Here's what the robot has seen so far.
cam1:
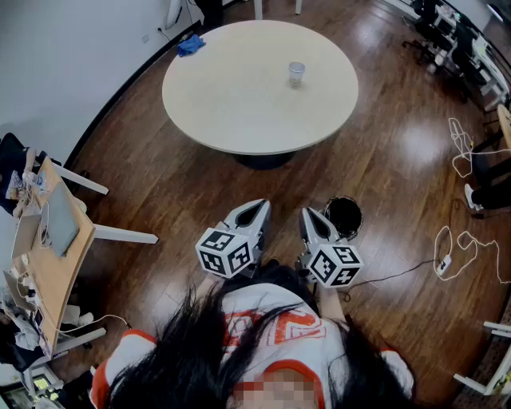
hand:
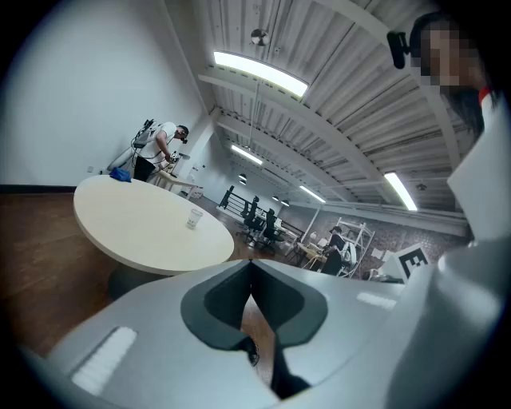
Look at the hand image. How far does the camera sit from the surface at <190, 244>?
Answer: 1.5 ft
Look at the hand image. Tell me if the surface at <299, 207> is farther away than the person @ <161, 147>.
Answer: Yes
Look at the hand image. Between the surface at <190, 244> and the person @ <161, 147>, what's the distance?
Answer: 4.0 ft
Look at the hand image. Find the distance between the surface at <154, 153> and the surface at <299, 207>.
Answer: 16.9 ft
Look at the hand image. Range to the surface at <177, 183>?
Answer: 5.7 ft
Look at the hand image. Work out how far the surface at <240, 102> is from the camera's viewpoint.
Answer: 7.3 ft
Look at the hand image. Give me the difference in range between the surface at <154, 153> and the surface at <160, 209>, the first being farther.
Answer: 1.6 ft
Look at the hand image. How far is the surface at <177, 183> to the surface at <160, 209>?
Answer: 4.4 ft
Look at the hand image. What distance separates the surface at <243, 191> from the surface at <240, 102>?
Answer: 10.3 ft
